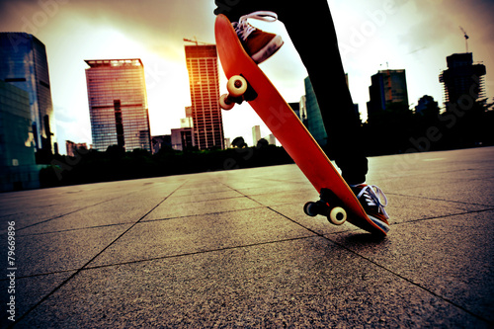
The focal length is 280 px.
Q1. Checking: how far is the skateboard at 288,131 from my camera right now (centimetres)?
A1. roughly 79 cm

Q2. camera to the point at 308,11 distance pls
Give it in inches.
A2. roughly 30 in

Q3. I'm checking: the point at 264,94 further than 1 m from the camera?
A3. no

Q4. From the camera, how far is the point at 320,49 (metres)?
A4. roughly 0.77 m

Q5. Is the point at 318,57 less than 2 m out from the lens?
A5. yes

